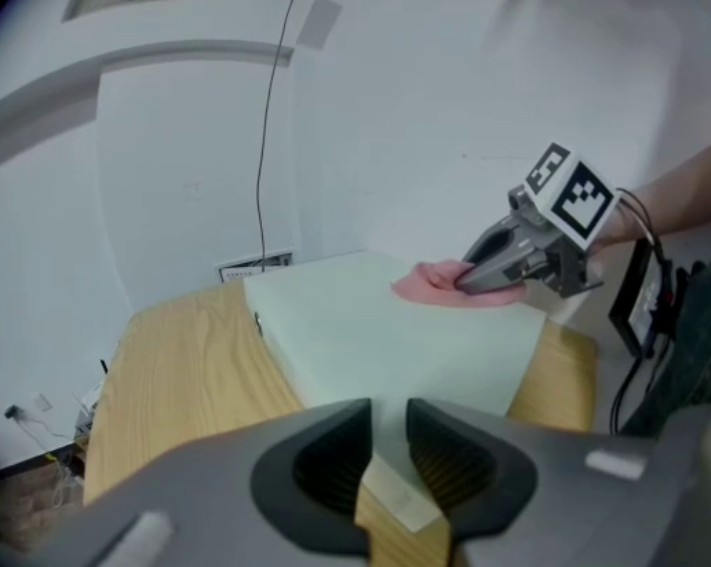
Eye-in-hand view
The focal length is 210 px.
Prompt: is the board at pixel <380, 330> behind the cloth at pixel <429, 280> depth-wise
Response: nope

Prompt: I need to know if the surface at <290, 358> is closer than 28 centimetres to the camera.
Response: yep

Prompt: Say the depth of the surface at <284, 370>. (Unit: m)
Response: about 0.187 metres

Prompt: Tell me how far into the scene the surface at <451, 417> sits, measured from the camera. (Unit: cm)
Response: about 7.6 centimetres

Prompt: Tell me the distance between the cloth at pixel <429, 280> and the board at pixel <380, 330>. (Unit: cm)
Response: about 10.5 centimetres

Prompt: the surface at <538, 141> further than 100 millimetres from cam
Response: yep

